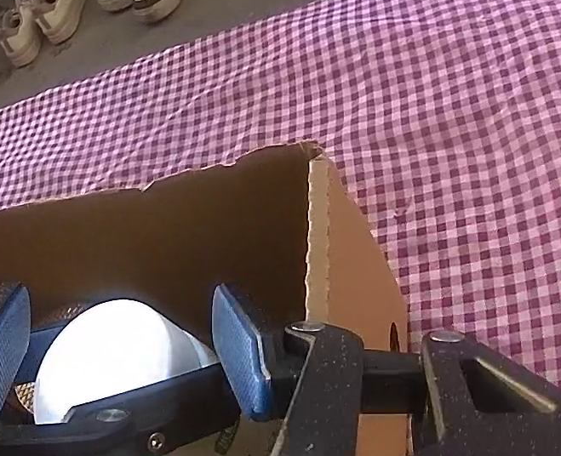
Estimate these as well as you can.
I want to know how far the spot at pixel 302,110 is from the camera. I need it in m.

about 0.338m

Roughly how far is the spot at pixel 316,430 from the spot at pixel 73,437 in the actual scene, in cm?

about 7.2cm

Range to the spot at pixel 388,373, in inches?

about 3.8in

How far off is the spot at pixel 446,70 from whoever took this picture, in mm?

about 307mm

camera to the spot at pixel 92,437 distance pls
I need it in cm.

about 12.8cm

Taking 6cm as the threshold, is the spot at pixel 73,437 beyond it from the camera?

yes

